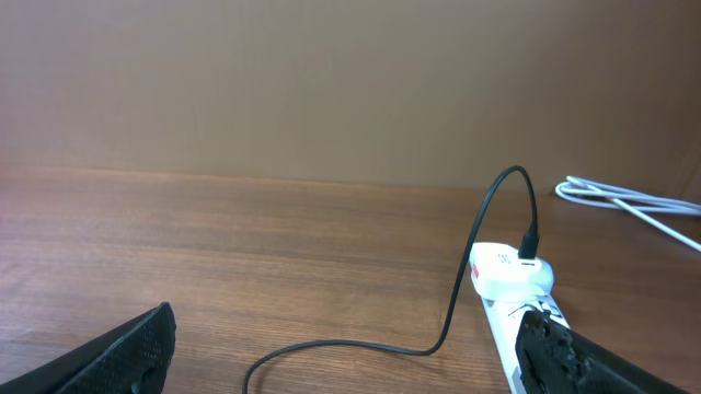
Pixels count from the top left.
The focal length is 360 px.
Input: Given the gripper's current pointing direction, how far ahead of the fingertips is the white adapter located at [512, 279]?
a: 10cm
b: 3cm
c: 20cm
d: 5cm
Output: c
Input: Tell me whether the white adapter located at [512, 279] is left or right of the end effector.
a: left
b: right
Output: b
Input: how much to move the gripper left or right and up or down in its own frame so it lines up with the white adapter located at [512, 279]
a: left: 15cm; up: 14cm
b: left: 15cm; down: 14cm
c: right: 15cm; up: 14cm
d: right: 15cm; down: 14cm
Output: d
